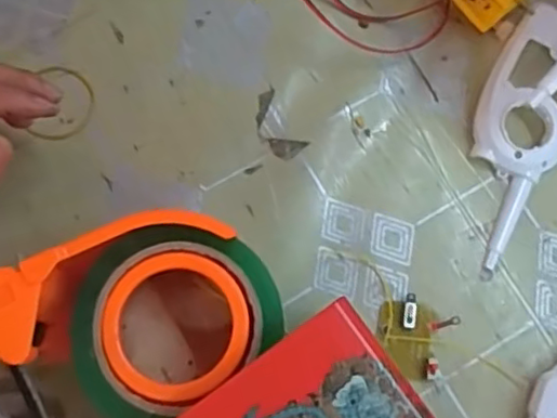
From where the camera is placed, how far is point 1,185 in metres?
0.417

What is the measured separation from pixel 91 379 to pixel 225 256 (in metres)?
0.087

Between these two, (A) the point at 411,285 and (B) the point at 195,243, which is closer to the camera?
(B) the point at 195,243

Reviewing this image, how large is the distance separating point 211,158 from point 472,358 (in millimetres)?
192

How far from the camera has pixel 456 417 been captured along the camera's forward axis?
1.278 ft

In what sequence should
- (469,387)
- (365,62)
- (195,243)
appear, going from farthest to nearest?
(365,62) → (469,387) → (195,243)

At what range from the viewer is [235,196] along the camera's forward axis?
42.1 cm

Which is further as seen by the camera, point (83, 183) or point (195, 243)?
point (83, 183)

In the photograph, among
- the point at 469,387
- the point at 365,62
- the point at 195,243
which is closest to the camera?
the point at 195,243

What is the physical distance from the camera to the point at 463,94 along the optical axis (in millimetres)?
436

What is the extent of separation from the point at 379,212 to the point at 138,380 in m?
0.172

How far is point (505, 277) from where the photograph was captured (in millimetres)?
411

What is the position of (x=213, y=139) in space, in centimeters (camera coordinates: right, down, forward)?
(-4.0, -4.3, 42.6)

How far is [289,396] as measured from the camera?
0.994 feet

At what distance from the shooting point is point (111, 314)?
0.341 m

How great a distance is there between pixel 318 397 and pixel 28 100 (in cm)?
20.0

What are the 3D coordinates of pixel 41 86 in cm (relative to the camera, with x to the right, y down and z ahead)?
(-12.2, -6.3, 35.5)

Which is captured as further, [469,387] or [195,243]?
[469,387]

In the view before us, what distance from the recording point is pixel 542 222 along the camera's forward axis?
0.418 m

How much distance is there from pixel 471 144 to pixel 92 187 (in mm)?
234

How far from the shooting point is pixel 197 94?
435mm

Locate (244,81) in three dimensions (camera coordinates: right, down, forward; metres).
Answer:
(-0.021, -0.081, 0.439)

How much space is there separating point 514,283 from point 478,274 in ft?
0.070
